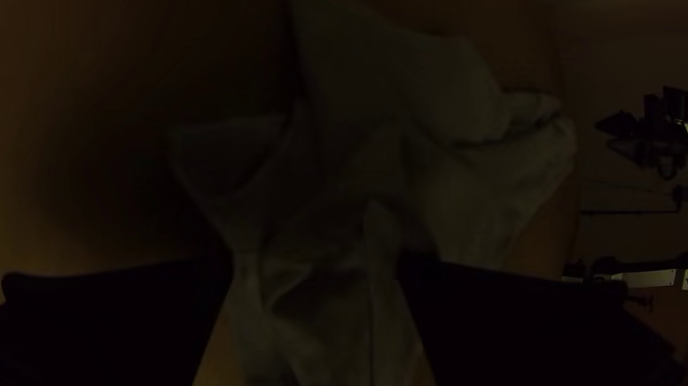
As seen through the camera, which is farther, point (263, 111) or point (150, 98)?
point (263, 111)

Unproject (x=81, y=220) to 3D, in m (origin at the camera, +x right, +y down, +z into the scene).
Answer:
(-0.100, 0.012, 0.085)

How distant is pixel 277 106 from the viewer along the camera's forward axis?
0.454ft

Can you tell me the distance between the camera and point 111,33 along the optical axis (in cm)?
8.8

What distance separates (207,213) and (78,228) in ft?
0.182

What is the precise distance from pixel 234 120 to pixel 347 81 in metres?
0.063

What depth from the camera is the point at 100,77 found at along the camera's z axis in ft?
0.289

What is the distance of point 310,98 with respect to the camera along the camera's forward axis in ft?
0.459

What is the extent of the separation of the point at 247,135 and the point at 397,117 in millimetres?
85

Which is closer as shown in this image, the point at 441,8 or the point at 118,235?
the point at 118,235

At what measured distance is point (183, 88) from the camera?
112 mm

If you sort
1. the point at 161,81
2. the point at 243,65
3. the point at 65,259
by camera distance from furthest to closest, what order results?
the point at 243,65 → the point at 161,81 → the point at 65,259

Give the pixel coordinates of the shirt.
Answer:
(371, 135)

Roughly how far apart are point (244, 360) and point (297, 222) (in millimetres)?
67

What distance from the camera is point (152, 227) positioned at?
10.4 centimetres

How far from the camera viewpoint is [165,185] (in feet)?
0.352

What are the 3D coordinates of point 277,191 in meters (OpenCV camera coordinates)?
(-0.026, 0.000, 0.118)

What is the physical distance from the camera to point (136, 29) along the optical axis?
0.314ft
